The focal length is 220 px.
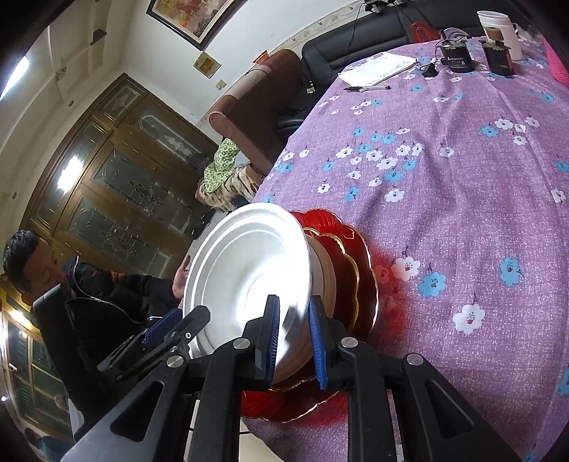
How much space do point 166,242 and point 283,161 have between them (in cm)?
289.4

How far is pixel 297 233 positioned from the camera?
135mm

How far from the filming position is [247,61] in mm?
1553

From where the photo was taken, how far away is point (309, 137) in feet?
1.273

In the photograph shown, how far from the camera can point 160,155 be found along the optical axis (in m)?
2.504

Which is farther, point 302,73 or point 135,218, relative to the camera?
point 135,218

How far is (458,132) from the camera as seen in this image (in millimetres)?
183

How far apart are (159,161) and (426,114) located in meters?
3.212

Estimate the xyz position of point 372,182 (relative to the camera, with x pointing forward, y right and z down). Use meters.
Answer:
(0.235, 0.094, -0.072)

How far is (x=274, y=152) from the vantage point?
136.1 centimetres

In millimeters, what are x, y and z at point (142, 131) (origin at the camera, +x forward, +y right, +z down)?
(2245, -2097, -1597)

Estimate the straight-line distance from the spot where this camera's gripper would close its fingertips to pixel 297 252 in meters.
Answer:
0.032

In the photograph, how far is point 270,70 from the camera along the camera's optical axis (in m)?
1.187

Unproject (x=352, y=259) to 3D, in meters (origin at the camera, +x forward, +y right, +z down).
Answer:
(0.168, 0.049, 0.012)

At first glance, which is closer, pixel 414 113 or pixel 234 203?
pixel 414 113

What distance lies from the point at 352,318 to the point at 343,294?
0.072 ft

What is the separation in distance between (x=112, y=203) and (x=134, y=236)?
1.876 feet

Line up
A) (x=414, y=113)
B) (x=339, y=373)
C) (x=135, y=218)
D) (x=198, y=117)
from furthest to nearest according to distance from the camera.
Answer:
1. (x=198, y=117)
2. (x=135, y=218)
3. (x=414, y=113)
4. (x=339, y=373)

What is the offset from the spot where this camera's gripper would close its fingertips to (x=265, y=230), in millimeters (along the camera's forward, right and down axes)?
(43, -22, -48)

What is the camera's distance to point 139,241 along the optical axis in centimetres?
245.2

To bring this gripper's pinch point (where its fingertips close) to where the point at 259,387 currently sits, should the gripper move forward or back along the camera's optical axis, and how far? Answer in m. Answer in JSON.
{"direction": "back", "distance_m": 0.063}

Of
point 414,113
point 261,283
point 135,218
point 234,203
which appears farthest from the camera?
point 135,218

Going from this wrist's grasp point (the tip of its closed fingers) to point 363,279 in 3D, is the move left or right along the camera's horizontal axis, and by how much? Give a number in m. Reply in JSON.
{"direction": "right", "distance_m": 0.051}

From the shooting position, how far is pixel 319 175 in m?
0.313

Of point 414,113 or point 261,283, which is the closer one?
point 261,283

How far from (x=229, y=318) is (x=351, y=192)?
19.2cm

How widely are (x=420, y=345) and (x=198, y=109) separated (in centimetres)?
338.6
